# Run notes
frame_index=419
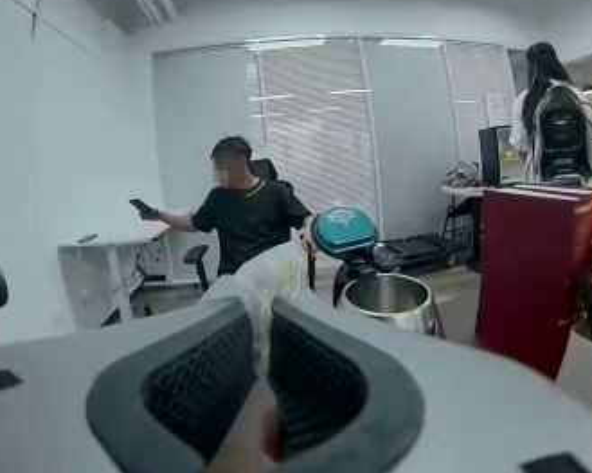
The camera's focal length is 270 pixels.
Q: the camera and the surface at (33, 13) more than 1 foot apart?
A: Yes
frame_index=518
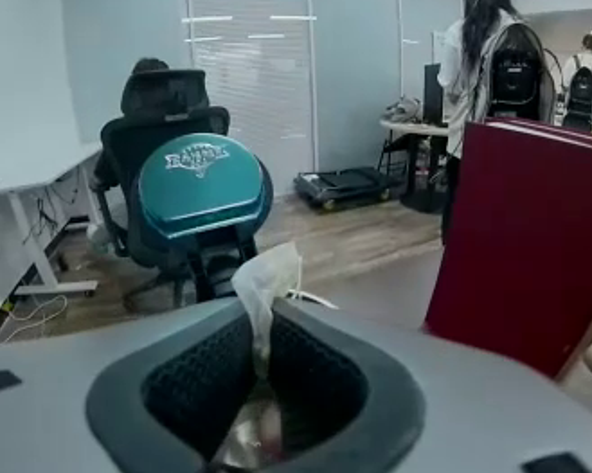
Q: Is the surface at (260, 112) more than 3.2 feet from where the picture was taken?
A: Yes
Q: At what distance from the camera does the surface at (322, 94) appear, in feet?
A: 7.7 feet
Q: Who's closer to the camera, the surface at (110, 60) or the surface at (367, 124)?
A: The surface at (110, 60)
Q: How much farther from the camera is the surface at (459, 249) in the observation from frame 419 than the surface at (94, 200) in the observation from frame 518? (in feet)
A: 1.5 feet
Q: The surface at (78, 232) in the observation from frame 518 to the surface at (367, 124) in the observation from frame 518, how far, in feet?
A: 9.9 feet
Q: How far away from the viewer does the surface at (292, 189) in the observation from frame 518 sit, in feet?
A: 8.9 feet
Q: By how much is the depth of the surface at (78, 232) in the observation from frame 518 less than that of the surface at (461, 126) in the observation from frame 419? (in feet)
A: 2.4 feet
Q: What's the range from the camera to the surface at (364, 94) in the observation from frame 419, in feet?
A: 8.2 feet
